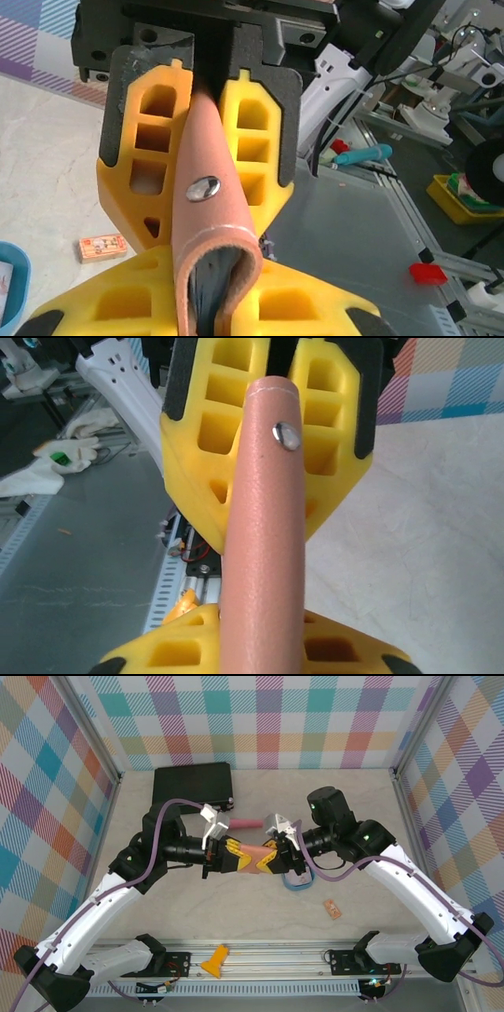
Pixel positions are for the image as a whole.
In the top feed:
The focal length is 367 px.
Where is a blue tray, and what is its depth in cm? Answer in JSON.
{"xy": [21, 275], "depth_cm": 40.1}
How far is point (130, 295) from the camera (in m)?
0.070
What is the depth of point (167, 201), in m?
0.108
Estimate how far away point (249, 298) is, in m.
0.066
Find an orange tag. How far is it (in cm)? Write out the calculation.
Position in the image: (101, 247)
Opposite edges: (101, 236), (105, 259)
Span in the image = sqrt((105 - 101)^2 + (259 - 236)^2) = 23 px
Real span ≈ 3.1 cm
Distance = focal length * real span / span in the image = 367 * 3.1 / 23 = 49.5 cm
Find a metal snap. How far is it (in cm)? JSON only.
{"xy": [203, 187], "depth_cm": 6.3}
